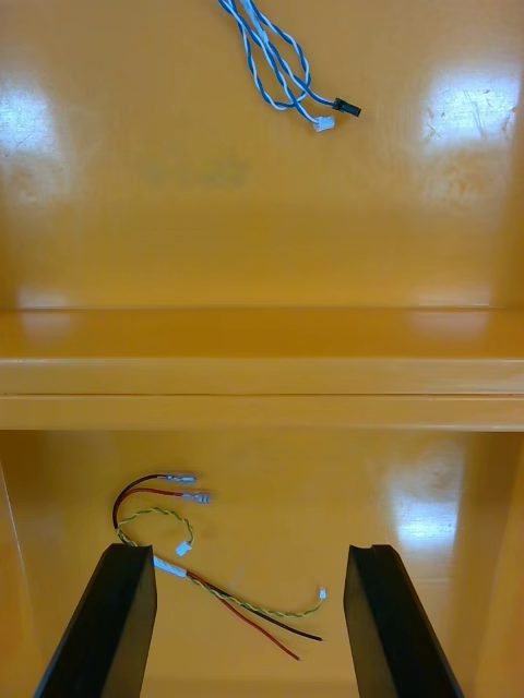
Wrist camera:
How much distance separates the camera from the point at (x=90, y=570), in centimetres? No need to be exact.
about 27 cm

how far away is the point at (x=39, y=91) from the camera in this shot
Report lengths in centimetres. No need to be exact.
about 19 cm

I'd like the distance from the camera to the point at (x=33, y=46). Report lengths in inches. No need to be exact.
about 7 in

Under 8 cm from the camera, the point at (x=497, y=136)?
no

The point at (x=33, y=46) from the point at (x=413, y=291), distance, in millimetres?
about 207 mm

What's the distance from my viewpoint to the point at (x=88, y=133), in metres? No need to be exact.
about 0.20 m

